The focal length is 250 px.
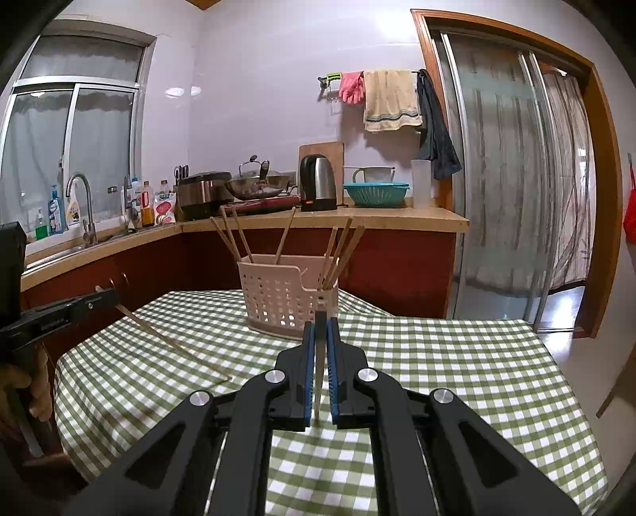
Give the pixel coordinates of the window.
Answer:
(76,159)

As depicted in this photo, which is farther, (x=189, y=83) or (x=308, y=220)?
(x=189, y=83)

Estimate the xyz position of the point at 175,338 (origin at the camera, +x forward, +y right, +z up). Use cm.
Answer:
(43.7, -30.6, -15.2)

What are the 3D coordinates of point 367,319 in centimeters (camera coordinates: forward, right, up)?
(49.9, 10.1, -10.9)

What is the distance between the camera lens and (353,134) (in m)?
1.158

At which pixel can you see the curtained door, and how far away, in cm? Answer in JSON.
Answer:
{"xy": [513, 167], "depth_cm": 109.3}

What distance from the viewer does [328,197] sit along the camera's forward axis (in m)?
0.925

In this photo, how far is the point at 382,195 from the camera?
950mm

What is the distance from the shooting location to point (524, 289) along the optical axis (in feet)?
4.093

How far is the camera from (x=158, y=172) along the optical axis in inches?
51.78

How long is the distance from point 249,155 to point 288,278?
128.2 centimetres

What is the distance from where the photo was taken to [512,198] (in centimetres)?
115.5

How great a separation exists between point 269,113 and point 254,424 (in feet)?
5.209

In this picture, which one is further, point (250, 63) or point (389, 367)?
point (250, 63)

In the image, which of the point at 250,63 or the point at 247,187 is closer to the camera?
the point at 247,187

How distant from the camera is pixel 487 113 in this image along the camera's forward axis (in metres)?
1.045

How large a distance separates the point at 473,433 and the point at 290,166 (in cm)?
143.8

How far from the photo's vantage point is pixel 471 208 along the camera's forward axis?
115.3 centimetres

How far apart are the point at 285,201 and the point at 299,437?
98.2cm
